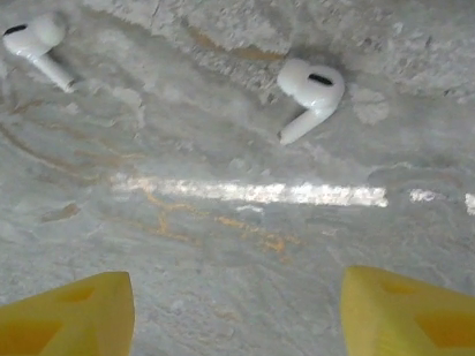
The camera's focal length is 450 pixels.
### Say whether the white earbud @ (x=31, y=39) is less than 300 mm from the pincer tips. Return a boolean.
True

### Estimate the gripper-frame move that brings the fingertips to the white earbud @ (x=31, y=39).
76 mm left, 28 mm up, 96 mm forward

